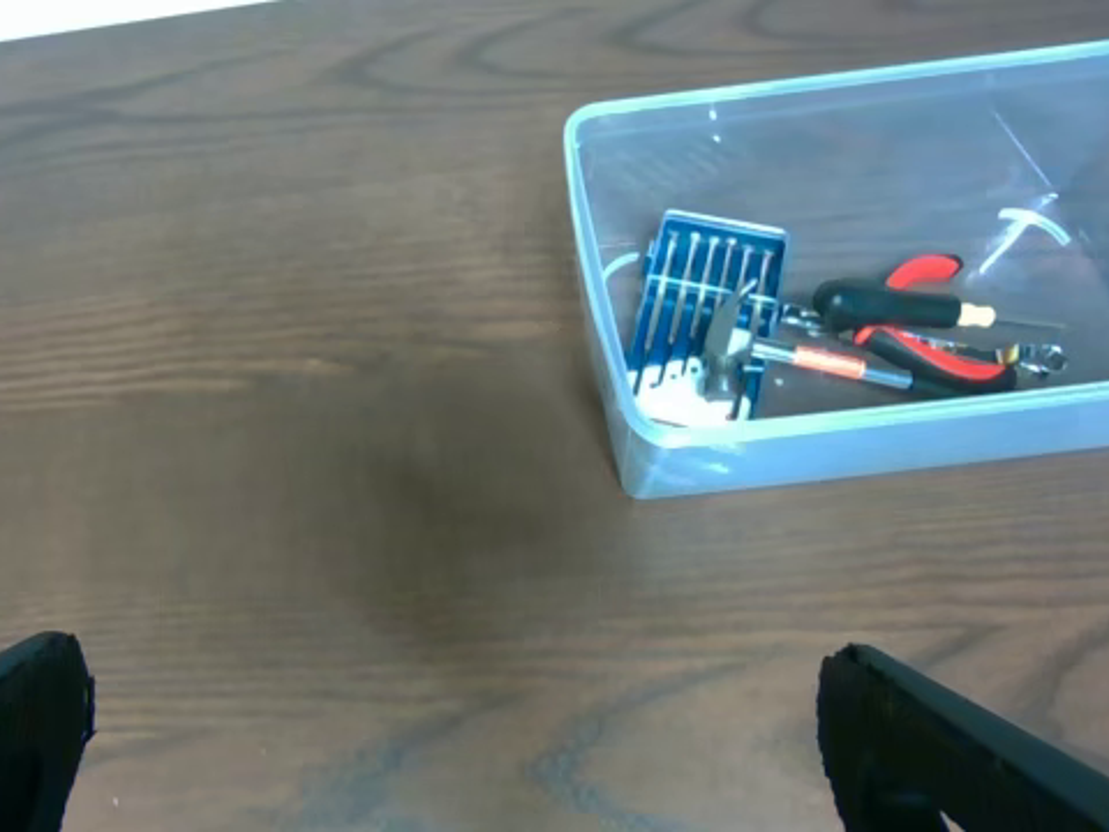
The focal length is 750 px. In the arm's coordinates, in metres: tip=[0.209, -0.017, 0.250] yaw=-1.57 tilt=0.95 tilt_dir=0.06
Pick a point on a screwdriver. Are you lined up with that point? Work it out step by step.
Screwdriver: pixel (858, 303)
Where the gripper would land if it went straight down: (496, 775)
Gap right in the image: about 0.183 m
Gap up in the image: about 0.211 m
Image right, in the arm's axes = (cos(yaw), sin(yaw)) = (cos(-1.57), sin(-1.57)) = (0.001, -1.000)
Image up, in the arm's axes = (-sin(yaw), cos(yaw)) = (1.000, 0.001)
Move = gap right * image right + gap up * image up = 0.183 * (0.001, -1.000) + 0.211 * (1.000, 0.001) = (0.211, -0.183) m
Target = tip + move = (0.209, -0.017) + (0.211, -0.183) = (0.420, -0.200) m
Length of the move = sqrt(0.211^2 + (-0.183)^2) = 0.279 m
Lined up (within 0.02 m)? 0.279 >= 0.02, so no
